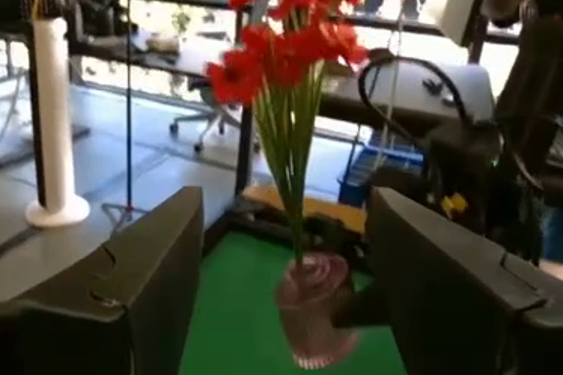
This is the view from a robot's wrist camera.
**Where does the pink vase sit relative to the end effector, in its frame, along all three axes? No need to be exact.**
Head 2 in to the right, 7 in down and 8 in forward.

